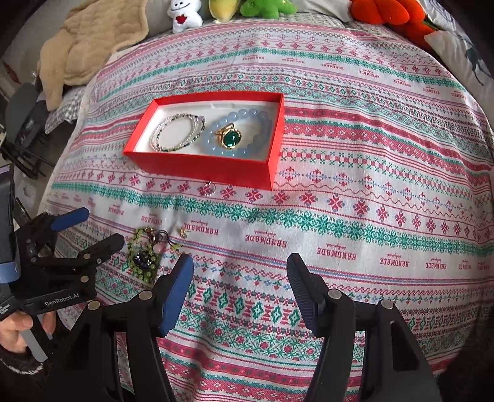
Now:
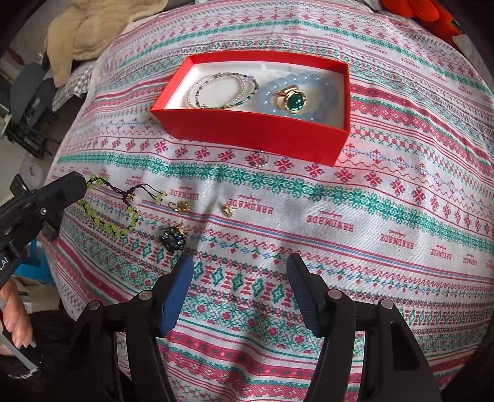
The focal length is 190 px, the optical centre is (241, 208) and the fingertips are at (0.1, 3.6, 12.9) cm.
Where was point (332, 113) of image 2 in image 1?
[265, 144]
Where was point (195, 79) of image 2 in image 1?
[160, 120]
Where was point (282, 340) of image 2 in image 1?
[225, 339]
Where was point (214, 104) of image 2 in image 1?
[170, 145]
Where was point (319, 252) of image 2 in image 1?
[255, 265]
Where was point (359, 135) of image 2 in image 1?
[299, 158]
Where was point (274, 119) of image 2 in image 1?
[208, 158]
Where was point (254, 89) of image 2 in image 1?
[201, 129]
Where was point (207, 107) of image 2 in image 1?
[164, 149]
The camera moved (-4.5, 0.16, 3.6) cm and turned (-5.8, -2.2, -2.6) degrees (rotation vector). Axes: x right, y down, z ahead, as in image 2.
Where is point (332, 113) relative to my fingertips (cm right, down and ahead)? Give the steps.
In image 1: (265, 144)
Lens distortion: too large to triangulate
Depth ≈ 13.0 cm
Right of the camera ≈ 7.6 cm
Down from the camera ≈ -7.9 cm
Offset = (right, down, depth) - fingertips = (7.6, -7.9, 13.0) - (0.1, 3.6, 12.9) = (7.5, -11.5, 0.1) cm
Between the fingers? no
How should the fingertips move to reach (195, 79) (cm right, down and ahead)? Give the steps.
In image 1: (160, 120)
Lens distortion: too large to triangulate
Depth ≈ 17.8 cm
Right of the camera ≈ -5.3 cm
Down from the camera ≈ -15.0 cm
Offset = (right, down, depth) - fingertips = (-5.3, -15.0, 17.8) - (0.1, 3.6, 12.9) = (-5.4, -18.6, 4.9) cm
Between the fingers? no
